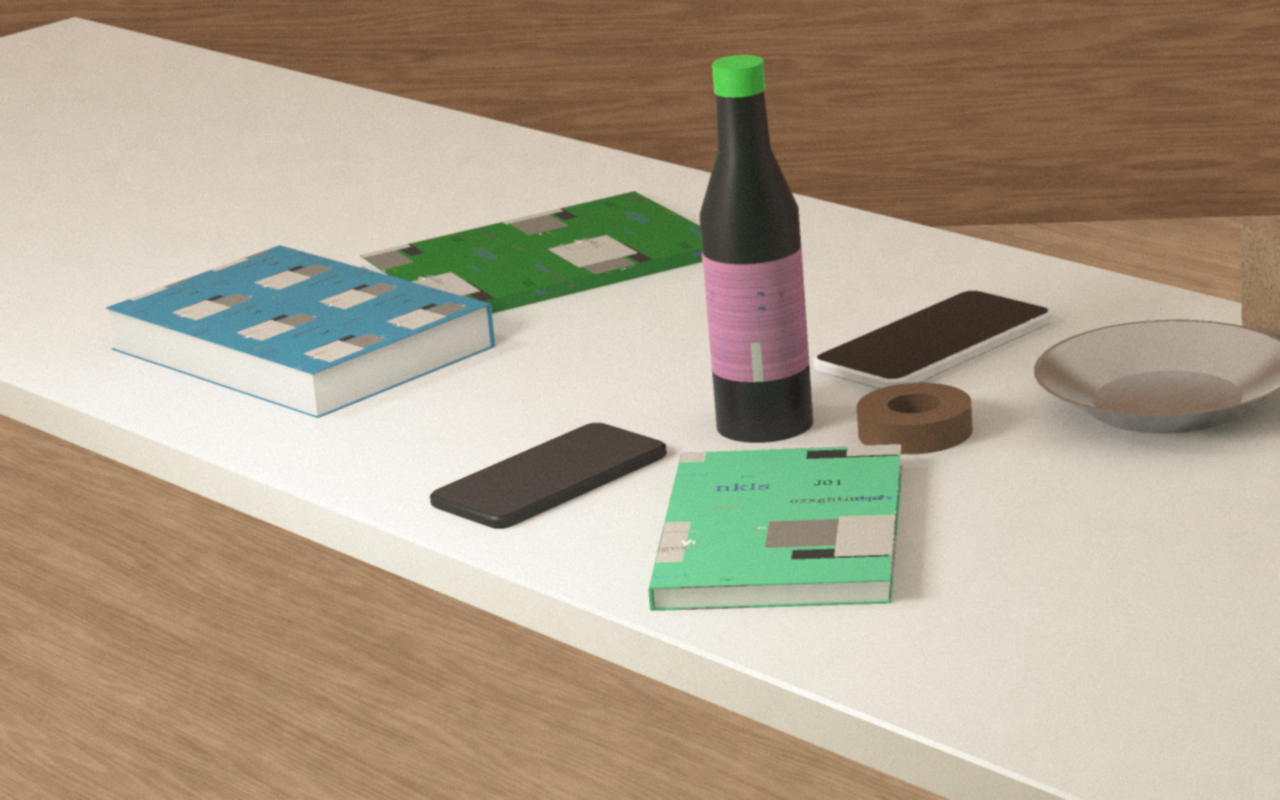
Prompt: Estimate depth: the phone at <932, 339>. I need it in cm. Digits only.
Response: 217

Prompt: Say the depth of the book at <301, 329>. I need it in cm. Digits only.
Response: 222

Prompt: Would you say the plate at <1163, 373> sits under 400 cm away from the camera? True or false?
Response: true

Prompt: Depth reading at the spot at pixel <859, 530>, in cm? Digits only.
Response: 189

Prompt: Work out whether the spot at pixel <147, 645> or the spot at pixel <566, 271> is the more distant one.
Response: spot at pixel <147, 645>

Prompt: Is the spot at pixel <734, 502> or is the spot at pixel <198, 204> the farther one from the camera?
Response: spot at pixel <198, 204>

